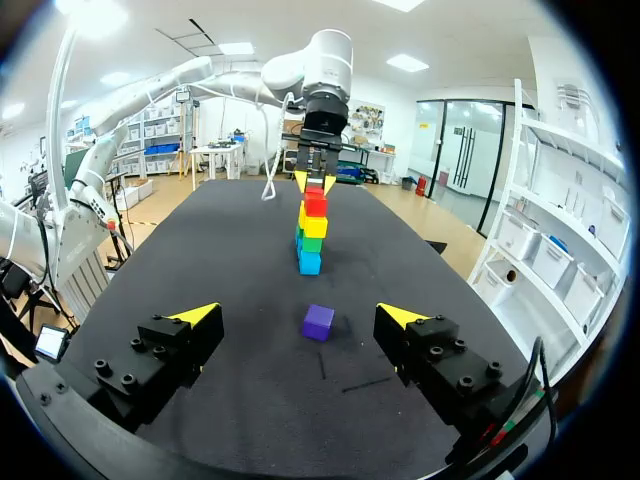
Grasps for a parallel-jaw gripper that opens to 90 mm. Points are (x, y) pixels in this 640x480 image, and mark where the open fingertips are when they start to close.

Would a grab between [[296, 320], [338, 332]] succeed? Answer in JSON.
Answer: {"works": true}

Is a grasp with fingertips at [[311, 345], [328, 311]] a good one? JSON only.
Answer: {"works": true}

